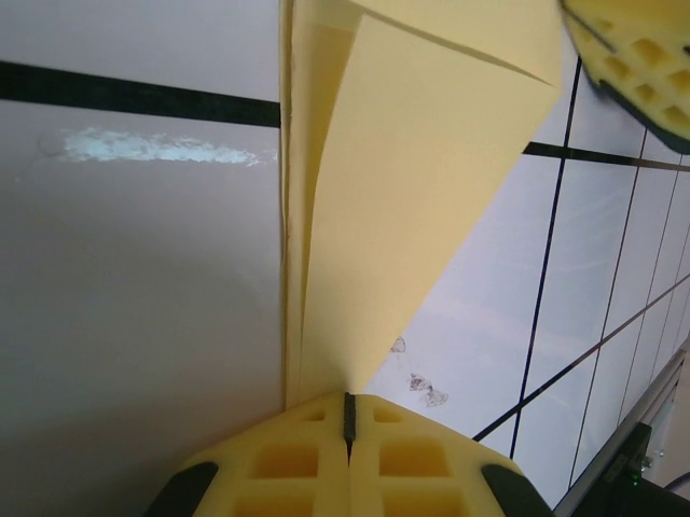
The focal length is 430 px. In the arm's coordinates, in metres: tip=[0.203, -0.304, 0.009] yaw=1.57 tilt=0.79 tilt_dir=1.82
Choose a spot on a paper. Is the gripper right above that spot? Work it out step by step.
Paper: at (399, 194)
Where the gripper would land: (340, 410)
Offset right in the picture ≈ 0.016 m
Offset up in the picture ≈ 0.047 m
Picture right, in the arm's axes = (cos(yaw), sin(yaw)) = (cos(1.57), sin(1.57)) = (0.001, 1.000)
Picture up, in the arm's axes = (-sin(yaw), cos(yaw)) = (-1.000, 0.001)
Move = offset right × picture right + offset up × picture up = 0.016 × (0.001, 1.000) + 0.047 × (-1.000, 0.001) = (-0.047, 0.016) m
Target = tip + move = (0.203, -0.304) + (-0.047, 0.016) = (0.156, -0.288) m
Length of the move = √((-0.047)² + 0.016²) = 0.050 m
Lined up (within 0.02 m)? 0.050 ≥ 0.02, so no
